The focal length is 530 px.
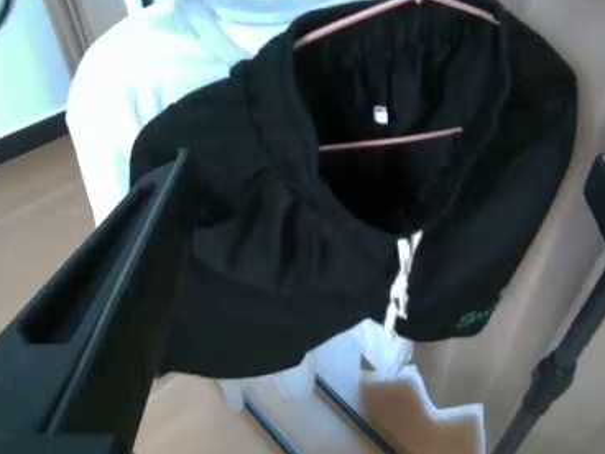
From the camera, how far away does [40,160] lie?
1966mm

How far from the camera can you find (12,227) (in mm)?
1768

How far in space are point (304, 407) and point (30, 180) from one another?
125.3 centimetres

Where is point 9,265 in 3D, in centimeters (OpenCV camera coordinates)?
(-87.0, 11.2, 167.0)

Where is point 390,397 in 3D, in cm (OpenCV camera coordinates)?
(21.8, 41.7, 131.6)

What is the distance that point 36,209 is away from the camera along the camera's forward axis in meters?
1.821

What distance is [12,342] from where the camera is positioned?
0.304 feet

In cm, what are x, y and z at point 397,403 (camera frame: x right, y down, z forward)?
(23.3, 43.1, 130.7)

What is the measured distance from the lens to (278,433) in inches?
50.54

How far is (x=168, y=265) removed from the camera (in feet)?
0.422

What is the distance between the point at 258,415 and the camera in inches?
51.49

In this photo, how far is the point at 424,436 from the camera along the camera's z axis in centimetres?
125.0

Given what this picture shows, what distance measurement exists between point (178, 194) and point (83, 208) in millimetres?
1796

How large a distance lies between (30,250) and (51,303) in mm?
1784

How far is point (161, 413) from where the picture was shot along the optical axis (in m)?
1.334
